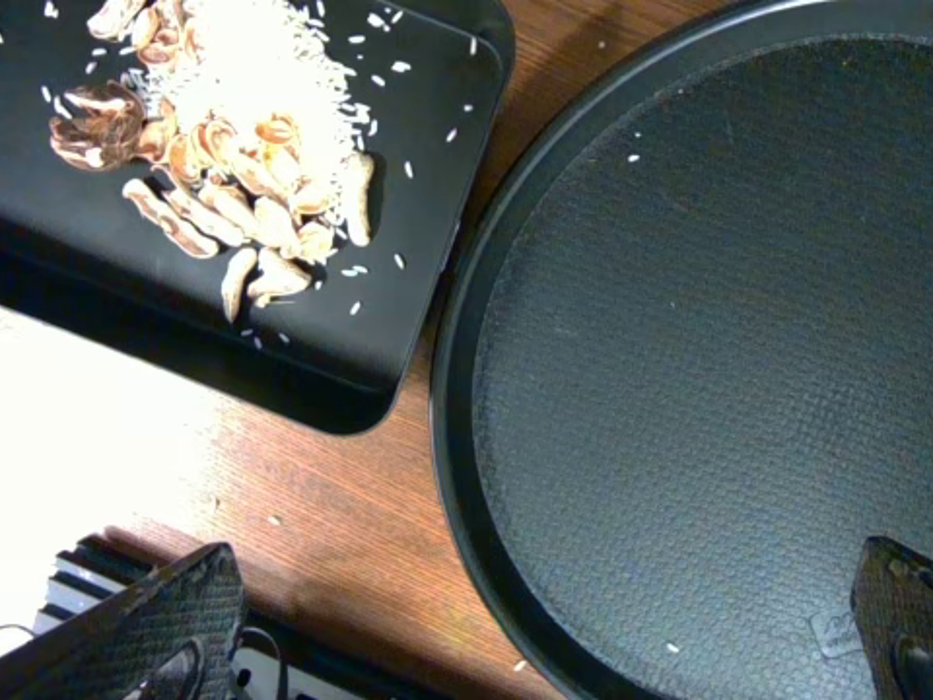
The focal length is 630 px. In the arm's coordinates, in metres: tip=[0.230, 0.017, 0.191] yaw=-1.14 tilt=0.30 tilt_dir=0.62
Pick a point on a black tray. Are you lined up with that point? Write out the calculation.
Black tray: at (43, 245)
Where the gripper would land: (577, 355)
Gap right in the picture ≈ -0.258 m
Gap up in the picture ≈ 0.048 m
Picture right, in the arm's axes = (cos(yaw), sin(yaw)) = (cos(-1.14), sin(-1.14)) = (0.418, -0.909)
Picture up, in the arm's axes = (-sin(yaw), cos(yaw)) = (0.909, 0.418)
Move = gap right * picture right + gap up * picture up = -0.258 * (0.418, -0.909) + 0.048 * (0.909, 0.418) = (-0.064, 0.255) m
Target = tip + move = (0.230, 0.017) + (-0.064, 0.255) = (0.166, 0.272) m
Distance to move = sqrt((-0.064)^2 + 0.255^2) = 0.263 m
Lined up (within 0.02 m)? 0.263 >= 0.02, so no
